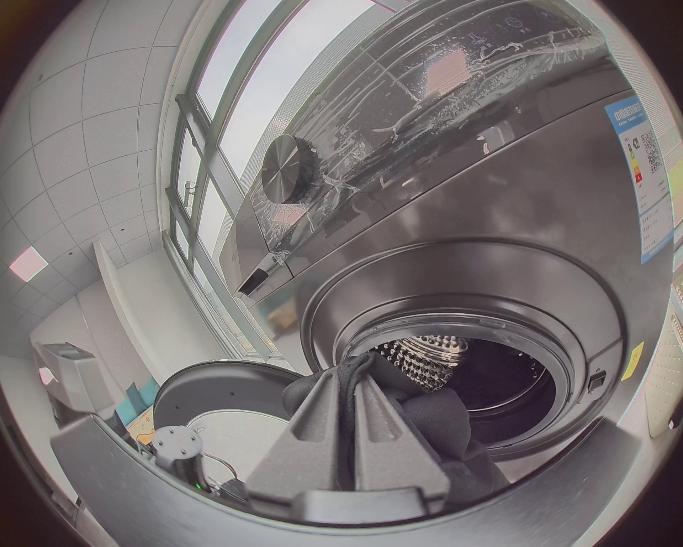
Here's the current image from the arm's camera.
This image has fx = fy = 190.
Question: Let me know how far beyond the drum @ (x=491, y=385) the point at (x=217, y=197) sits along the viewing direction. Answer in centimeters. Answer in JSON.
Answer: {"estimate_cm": 116.3}

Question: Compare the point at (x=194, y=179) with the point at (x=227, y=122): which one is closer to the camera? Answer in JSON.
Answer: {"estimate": "point at (x=227, y=122)"}

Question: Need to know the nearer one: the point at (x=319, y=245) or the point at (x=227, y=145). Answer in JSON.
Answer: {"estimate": "point at (x=319, y=245)"}

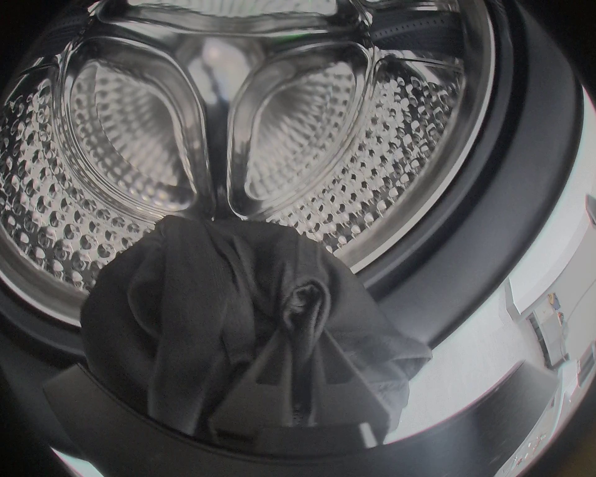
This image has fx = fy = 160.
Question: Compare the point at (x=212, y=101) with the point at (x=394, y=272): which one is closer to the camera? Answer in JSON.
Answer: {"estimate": "point at (x=394, y=272)"}

